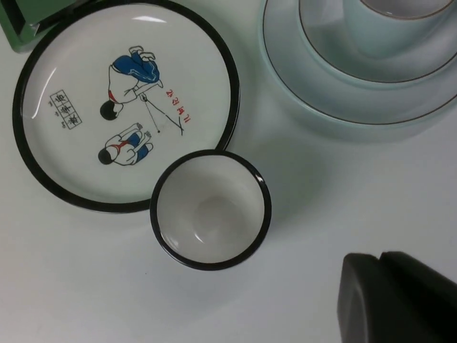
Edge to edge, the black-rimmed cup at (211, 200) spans 7.7 cm.
